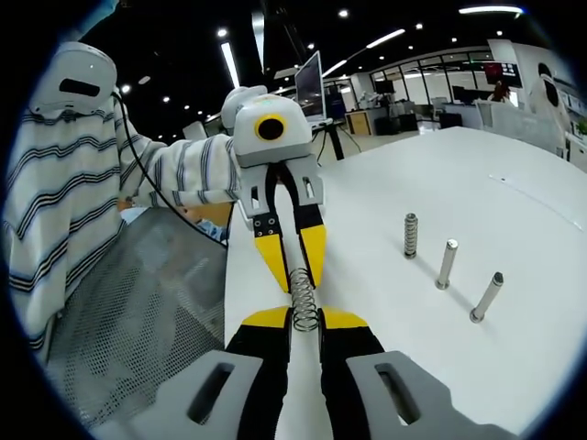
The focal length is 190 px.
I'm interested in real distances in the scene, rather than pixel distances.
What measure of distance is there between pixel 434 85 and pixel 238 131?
18.696 feet

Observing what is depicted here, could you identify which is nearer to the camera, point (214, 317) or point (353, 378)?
point (353, 378)

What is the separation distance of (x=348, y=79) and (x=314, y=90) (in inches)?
242.49

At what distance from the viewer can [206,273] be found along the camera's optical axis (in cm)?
30.0

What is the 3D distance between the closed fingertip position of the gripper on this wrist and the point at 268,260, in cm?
4.9

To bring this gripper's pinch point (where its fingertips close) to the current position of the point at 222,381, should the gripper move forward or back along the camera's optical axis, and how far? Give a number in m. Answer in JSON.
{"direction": "back", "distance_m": 0.082}

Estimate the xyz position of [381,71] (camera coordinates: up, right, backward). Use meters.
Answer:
(4.678, 2.455, -4.199)

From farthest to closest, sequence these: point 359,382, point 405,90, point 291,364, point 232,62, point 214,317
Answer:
1. point 405,90
2. point 232,62
3. point 214,317
4. point 291,364
5. point 359,382

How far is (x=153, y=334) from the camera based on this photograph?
0.154 m

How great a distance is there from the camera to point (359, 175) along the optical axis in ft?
1.571

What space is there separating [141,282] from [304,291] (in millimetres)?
232

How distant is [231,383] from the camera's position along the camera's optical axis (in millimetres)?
41

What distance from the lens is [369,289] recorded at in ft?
0.648

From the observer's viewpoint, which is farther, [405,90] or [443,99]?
[405,90]

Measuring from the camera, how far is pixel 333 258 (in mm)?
258

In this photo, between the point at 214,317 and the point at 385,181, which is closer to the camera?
the point at 214,317

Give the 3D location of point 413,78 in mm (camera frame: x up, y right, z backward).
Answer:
(3949, 3046, -3490)

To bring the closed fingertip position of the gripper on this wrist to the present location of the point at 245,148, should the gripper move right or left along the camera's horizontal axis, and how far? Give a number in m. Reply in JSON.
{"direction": "left", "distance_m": 0.056}

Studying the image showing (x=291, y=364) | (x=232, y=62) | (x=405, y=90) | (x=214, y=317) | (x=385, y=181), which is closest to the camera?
(x=291, y=364)

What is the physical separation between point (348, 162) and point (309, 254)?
20.95 inches

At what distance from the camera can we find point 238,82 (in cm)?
369.4

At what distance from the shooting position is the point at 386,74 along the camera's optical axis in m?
4.116

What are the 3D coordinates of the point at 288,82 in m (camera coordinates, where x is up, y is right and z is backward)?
(4.425, -0.384, -4.891)

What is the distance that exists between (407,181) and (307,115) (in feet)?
1.687

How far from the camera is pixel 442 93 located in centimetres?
301.2

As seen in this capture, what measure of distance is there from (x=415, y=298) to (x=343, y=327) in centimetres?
12.9

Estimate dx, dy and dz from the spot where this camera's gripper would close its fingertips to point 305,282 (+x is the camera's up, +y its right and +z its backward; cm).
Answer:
(1.8, 0.0, -1.6)
